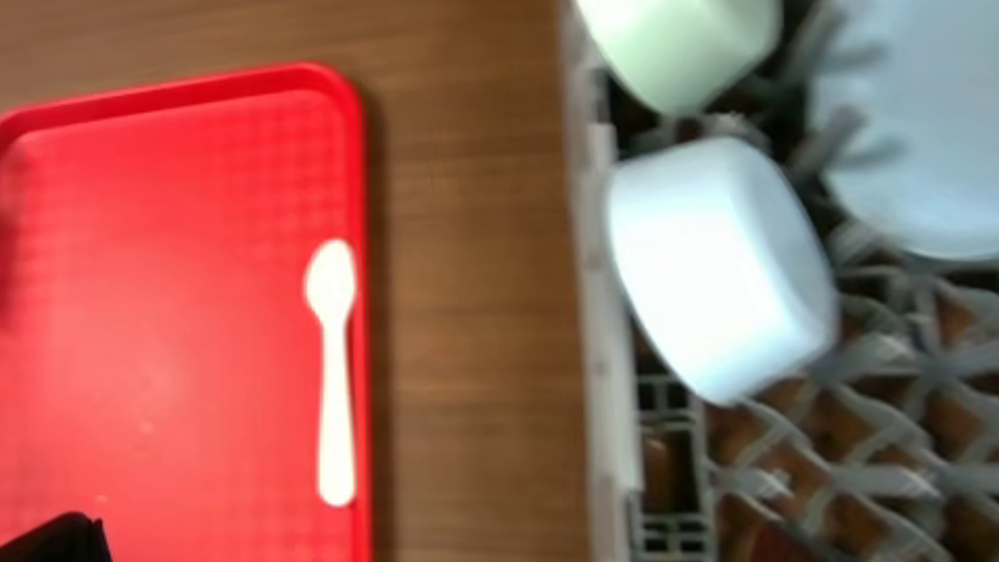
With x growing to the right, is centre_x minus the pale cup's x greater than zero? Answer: no
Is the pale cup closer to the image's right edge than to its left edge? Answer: yes
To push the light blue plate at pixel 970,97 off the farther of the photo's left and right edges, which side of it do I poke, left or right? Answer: right
